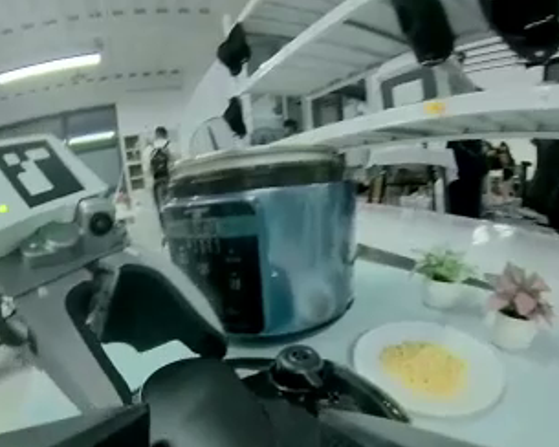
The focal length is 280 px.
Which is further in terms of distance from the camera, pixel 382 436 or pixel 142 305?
pixel 142 305

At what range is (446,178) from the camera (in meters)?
2.174

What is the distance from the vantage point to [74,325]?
0.116 m

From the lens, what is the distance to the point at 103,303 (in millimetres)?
176

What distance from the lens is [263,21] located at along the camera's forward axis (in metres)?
1.626

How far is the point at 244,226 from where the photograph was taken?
25.3 cm

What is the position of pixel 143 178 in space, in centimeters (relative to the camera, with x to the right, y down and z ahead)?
(-218.4, -79.9, 425.5)

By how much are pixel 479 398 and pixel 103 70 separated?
5.135 meters

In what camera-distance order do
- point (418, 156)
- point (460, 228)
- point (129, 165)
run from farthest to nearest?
point (129, 165) → point (418, 156) → point (460, 228)

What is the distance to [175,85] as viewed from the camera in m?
4.573

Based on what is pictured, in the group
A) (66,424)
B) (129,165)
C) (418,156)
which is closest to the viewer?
(66,424)

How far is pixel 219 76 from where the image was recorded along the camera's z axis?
4.137 m

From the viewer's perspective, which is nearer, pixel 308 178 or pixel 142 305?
pixel 142 305

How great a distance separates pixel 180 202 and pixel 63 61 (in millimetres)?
3667

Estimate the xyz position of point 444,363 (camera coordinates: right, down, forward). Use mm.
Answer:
(177, 137, 249)

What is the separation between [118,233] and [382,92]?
1.147 m

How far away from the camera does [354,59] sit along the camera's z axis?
1.430m

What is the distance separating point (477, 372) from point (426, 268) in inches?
7.31

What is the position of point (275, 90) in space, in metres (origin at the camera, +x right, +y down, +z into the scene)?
(-0.008, -0.889, 1.834)

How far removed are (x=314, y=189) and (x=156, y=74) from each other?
5.275 metres

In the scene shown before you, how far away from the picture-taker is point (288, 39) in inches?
77.34

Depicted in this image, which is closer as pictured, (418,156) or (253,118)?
(418,156)

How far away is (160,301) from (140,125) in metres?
5.021
